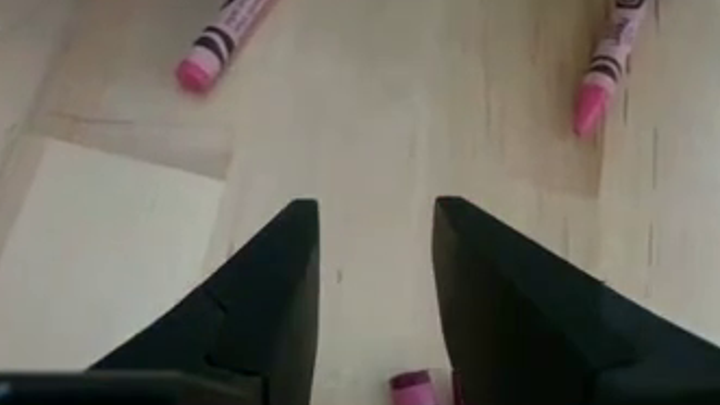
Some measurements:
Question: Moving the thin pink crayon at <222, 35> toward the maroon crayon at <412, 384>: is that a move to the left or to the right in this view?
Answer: Right.

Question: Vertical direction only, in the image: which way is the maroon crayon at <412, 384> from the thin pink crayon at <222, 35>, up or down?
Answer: Down.

